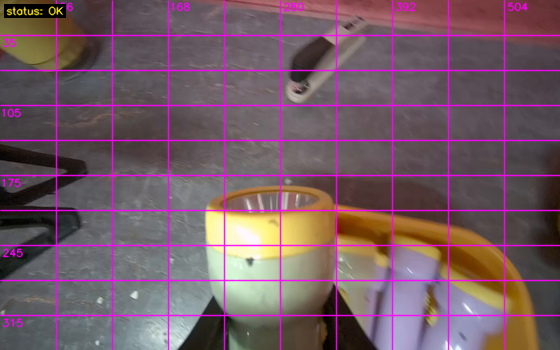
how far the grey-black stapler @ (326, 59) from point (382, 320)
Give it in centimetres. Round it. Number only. 29
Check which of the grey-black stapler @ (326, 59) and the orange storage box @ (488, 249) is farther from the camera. grey-black stapler
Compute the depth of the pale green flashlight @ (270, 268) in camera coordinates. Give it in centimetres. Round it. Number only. 6
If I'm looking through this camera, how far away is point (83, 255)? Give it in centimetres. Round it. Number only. 28
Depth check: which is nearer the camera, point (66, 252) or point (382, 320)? point (382, 320)
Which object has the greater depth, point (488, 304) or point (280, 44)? point (280, 44)
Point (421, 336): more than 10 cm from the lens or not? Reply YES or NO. YES
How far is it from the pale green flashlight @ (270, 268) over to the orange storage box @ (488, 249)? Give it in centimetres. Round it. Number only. 22
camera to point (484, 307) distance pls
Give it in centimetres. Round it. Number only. 17
